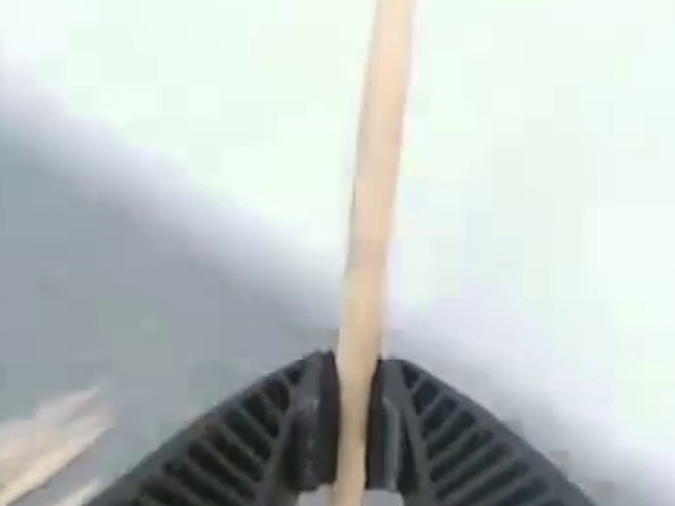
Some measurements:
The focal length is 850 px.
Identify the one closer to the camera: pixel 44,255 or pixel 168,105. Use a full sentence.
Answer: Of pixel 44,255 and pixel 168,105, the camera is closer to pixel 44,255.
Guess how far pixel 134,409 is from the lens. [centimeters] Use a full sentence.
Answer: The distance between the camera and pixel 134,409 comes out to 44.8 cm.
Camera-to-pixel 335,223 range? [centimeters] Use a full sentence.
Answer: Pixel 335,223 has a depth from the camera of 60.4 cm.
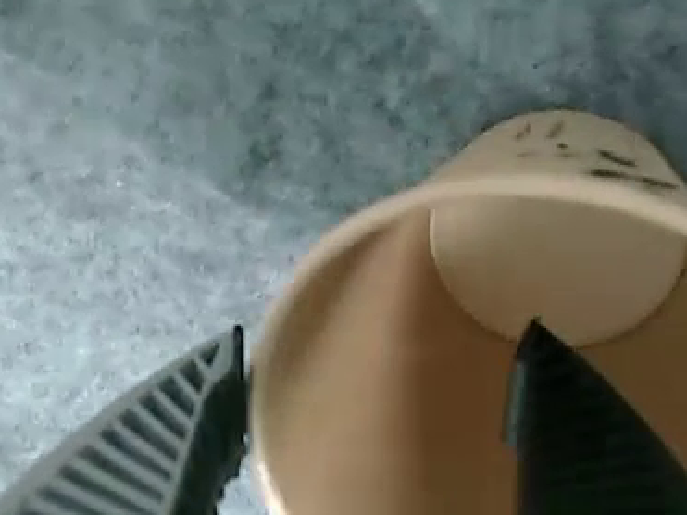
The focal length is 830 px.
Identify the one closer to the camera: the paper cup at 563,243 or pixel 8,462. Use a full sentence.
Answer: Of the paper cup at 563,243 and pixel 8,462, the camera is closer to the paper cup at 563,243.
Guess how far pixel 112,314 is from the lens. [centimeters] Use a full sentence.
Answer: The distance between the camera and pixel 112,314 comes out to 20.2 cm.
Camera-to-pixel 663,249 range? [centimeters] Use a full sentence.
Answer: Pixel 663,249 has a depth from the camera of 17.5 cm.
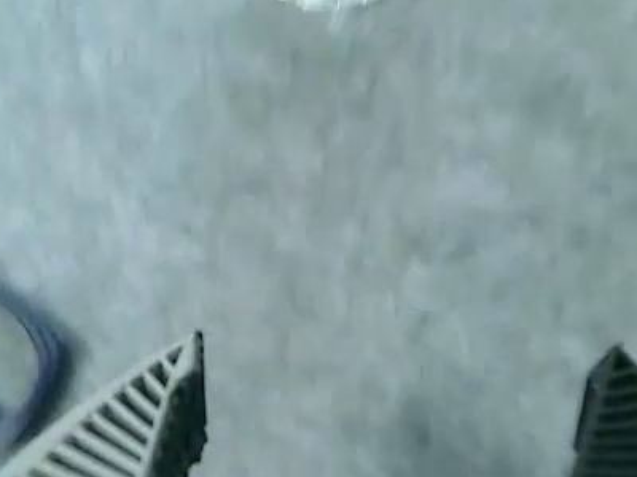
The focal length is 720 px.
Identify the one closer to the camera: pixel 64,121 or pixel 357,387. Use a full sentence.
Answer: Of pixel 64,121 and pixel 357,387, the camera is closer to pixel 357,387.
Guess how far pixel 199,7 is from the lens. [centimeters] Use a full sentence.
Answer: The distance between the camera and pixel 199,7 comes out to 23.4 cm.
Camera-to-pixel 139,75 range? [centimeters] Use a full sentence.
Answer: Pixel 139,75 has a depth from the camera of 22.6 cm.
